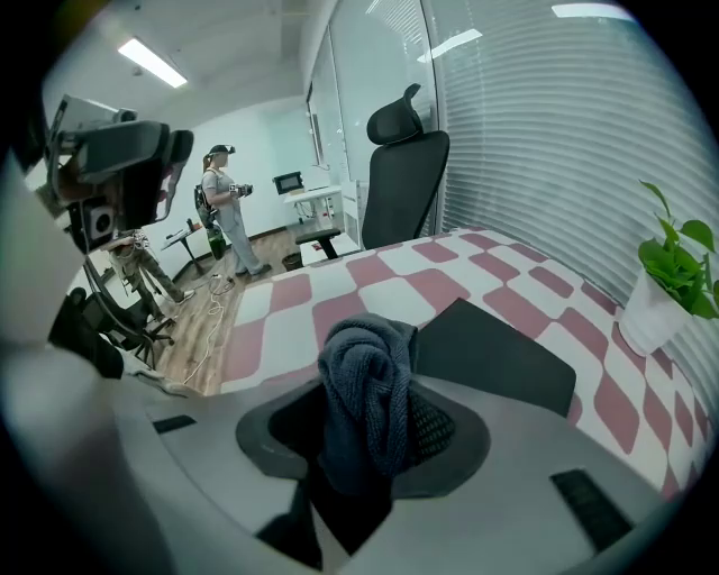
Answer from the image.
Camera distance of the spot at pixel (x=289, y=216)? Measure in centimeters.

About 317.4 centimeters

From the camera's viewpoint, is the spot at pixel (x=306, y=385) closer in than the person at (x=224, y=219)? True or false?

True

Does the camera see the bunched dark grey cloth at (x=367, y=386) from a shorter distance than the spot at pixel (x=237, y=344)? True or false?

True

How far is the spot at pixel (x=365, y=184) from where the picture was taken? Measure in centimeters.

About 89.4 centimeters

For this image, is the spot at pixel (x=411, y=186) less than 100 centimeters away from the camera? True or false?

True

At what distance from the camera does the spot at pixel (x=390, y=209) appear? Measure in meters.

About 0.611 meters

